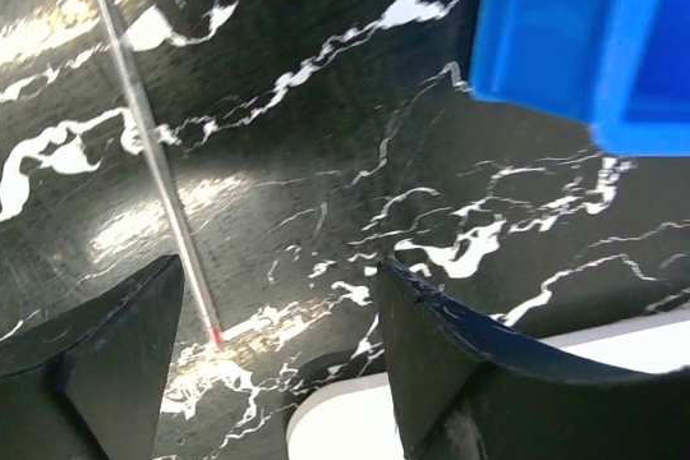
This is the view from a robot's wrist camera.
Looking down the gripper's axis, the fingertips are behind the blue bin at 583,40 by 0.058m.
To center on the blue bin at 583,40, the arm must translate right.
